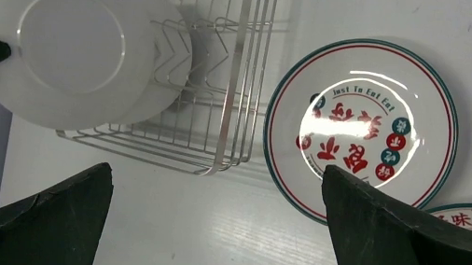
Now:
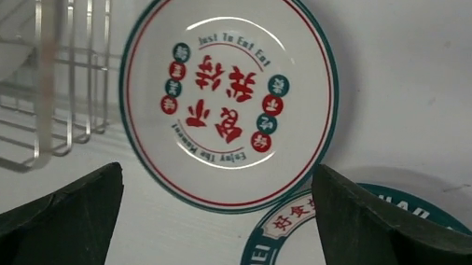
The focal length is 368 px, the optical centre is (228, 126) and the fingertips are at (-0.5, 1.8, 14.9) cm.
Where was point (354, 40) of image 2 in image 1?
[469, 91]
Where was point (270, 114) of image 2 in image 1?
[393, 149]
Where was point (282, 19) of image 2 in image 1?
[406, 74]
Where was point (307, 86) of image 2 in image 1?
[427, 126]
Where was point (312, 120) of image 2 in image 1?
[432, 154]
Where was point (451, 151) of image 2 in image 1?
out of view
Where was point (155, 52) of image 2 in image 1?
[295, 101]
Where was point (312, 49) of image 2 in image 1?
[433, 97]
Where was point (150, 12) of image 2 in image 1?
[296, 70]
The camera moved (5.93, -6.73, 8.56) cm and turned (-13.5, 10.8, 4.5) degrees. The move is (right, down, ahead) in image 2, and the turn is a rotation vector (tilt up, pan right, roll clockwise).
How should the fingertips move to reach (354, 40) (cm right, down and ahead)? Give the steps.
Match in image 1: (469, 91)
Lens distortion: small
Corrected for the turn = (469, 91) rotated by (13.5, -10.8, -4.5) degrees = (383, -8)
Shift in y = -8 - 40 = -48 px
Pixels from centre = -8 - 126 = -134 px
Depth = (focal length * move down - pixels from centre * move ahead) / shift = (368 * (-6.73) - (-134) * 8.56) / (-48) = (-2476.64 - (-1147.04)) / (-48) = -1329.6 / (-48) = 27.7 cm
Right of the camera = (x - centre x) * depth / focal length = (354 - 228) * 27.7 / 368 = 9.5 cm
Down from the camera = (y - centre y) * depth / focal length = (40 - 126) * 27.7 / 368 = -6.5 cm
Offset = (right, down, depth) - fingertips = (9.5, -6.5, 27.7) - (-0.5, 1.8, 14.9) = (10.0, -8.3, 12.8) cm
Is that point where the fingertips would close? no
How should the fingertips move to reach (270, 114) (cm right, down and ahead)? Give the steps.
Match in image 1: (393, 149)
Lens distortion: small
Corrected for the turn = (393, 149) rotated by (13.5, -10.8, -4.5) degrees = (315, 53)
Shift in y = 53 - 114 = -61 px
Pixels from centre = 53 - 126 = -73 px
Depth = (focal length * move down - pixels from centre * move ahead) / shift = (368 * (-6.73) - (-73) * 8.56) / (-61) = (-2476.64 - (-624.88)) / (-61) = -1851.76 / (-61) = 30.4 cm
Right of the camera = (x - centre x) * depth / focal length = (270 - 228) * 30.4 / 368 = 3.5 cm
Down from the camera = (y - centre y) * depth / focal length = (114 - 126) * 30.4 / 368 = -1.0 cm
Offset = (right, down, depth) - fingertips = (3.5, -1.0, 30.4) - (-0.5, 1.8, 14.9) = (4.0, -2.8, 15.5) cm
Is that point where the fingertips would close? no
